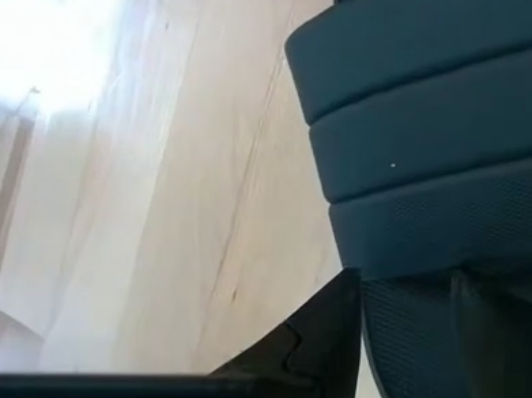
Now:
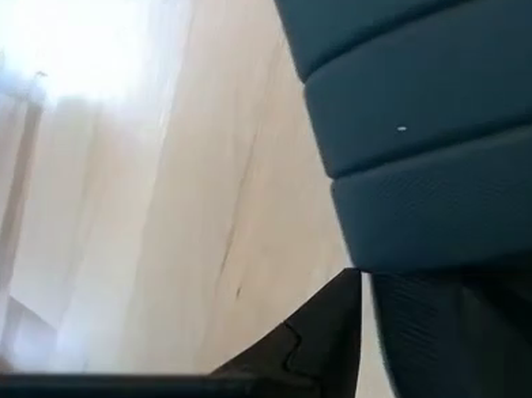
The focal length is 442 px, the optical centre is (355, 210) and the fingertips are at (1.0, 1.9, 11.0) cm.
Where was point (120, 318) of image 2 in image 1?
[114, 323]
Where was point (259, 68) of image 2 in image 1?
[258, 89]
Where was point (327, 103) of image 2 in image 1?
[330, 143]
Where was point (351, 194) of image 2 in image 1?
[347, 216]
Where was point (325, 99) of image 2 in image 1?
[329, 140]
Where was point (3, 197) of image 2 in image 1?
out of view
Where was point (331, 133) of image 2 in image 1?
[331, 167]
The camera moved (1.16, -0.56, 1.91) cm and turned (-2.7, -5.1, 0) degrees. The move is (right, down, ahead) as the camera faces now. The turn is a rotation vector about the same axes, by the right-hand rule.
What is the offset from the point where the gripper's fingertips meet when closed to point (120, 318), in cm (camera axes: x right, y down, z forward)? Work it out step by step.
Same point in image 1: (114, 323)
Lens distortion: small
Without the rotation = (114, 323) rotated by (2.7, 5.1, 0) degrees = (165, 297)
Parallax in x = 165 - 120 = 45 px
Pixels from centre = 165 - 355 = -190 px
Depth = (focal length * move right - pixels from centre * move ahead) / parallax = (442 * 1.16 - (-190) * 1.91) / 45 = (512.72 - (-362.9)) / 45 = 875.62 / 45 = 19.5 cm
Right of the camera = (x - centre x) * depth / focal length = (120 - 355) * 19.5 / 442 = -10.4 cm
Down from the camera = (y - centre y) * depth / focal length = (318 - 210) * 19.5 / 442 = 4.8 cm
From the fingertips = (right, down, depth) - fingertips = (-10.4, 4.8, 19.5) - (1.0, 1.9, 11.0) = (-11.4, 2.9, 8.5) cm
Between the fingers? no
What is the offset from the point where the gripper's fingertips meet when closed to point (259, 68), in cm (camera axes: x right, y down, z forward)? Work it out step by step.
Same point in image 1: (258, 89)
Lens distortion: small
Without the rotation = (258, 89) rotated by (2.7, 5.1, 0) degrees = (297, 68)
Parallax in x = 297 - 259 = 38 px
Pixels from centre = 297 - 355 = -58 px
Depth = (focal length * move right - pixels from centre * move ahead) / parallax = (442 * 1.16 - (-58) * 1.91) / 38 = (512.72 - (-110.78)) / 38 = 623.5 / 38 = 16.4 cm
Right of the camera = (x - centre x) * depth / focal length = (259 - 355) * 16.4 / 442 = -3.6 cm
Down from the camera = (y - centre y) * depth / focal length = (68 - 210) * 16.4 / 442 = -5.3 cm
From the fingertips = (right, down, depth) - fingertips = (-3.6, -5.3, 16.4) - (1.0, 1.9, 11.0) = (-4.6, -7.2, 5.4) cm
Between the fingers? no
